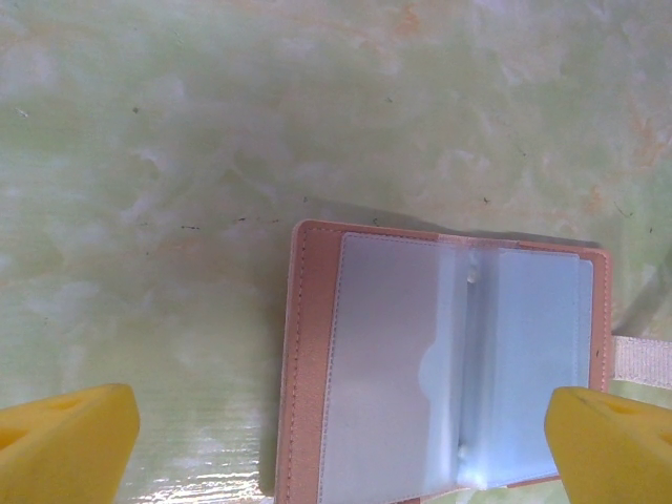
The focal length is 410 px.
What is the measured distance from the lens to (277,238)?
0.477 feet

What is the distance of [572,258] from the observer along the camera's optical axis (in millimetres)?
184

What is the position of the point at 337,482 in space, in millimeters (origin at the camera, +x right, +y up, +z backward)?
(1, -86, -152)

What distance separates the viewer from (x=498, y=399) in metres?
0.166

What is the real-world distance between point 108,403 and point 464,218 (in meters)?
0.142

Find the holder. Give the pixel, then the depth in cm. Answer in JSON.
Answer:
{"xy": [420, 368], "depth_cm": 16.1}

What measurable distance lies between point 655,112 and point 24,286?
287 millimetres

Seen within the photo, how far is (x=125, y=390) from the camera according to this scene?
0.289 ft

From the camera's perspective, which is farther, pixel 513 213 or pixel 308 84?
pixel 513 213

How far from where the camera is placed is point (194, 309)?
13.6cm

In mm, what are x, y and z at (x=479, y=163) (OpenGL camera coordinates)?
(61, 38, -175)

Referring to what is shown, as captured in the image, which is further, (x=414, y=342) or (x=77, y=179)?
(x=414, y=342)

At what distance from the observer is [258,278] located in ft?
0.470

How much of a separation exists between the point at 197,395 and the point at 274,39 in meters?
0.125

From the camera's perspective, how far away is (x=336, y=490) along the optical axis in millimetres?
152

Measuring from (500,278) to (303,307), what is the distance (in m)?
0.081

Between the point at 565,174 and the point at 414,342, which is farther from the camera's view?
the point at 565,174

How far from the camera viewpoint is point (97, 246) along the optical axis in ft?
0.414
